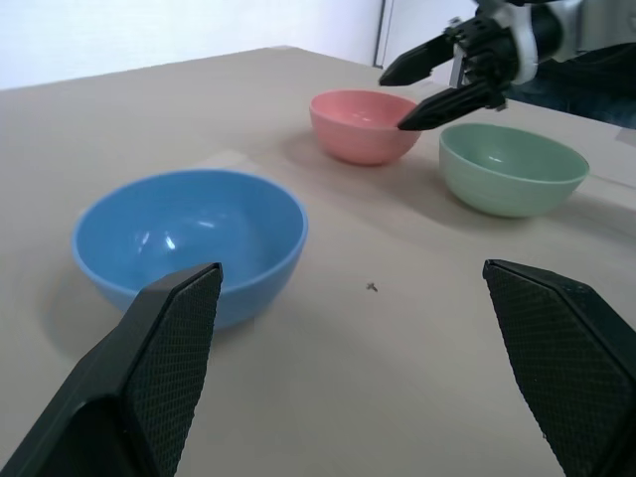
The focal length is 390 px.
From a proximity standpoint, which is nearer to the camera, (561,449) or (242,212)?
(561,449)

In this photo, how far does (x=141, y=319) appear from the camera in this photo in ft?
0.224

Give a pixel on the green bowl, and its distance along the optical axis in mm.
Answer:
(514, 167), 397 mm

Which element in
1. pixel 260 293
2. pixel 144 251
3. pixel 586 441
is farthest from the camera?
pixel 144 251

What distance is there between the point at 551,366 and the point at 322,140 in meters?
0.366

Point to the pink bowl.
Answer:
(364, 125)

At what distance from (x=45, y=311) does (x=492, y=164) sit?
40.0cm

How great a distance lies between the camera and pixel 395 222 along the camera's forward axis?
33.0 centimetres

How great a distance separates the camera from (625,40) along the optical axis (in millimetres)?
285

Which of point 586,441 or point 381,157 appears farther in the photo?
point 381,157

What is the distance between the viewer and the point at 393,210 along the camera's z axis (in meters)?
0.346

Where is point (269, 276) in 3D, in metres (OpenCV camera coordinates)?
(-0.024, 0.018, 0.190)

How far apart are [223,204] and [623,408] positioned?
26.2 centimetres

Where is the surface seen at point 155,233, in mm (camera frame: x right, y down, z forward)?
(-112, -5, 268)

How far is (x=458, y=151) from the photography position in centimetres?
38.6

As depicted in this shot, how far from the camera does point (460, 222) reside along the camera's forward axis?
0.335 metres

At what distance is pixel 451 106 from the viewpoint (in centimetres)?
32.1

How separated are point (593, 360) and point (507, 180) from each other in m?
0.278

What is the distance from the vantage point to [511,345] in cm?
9.0
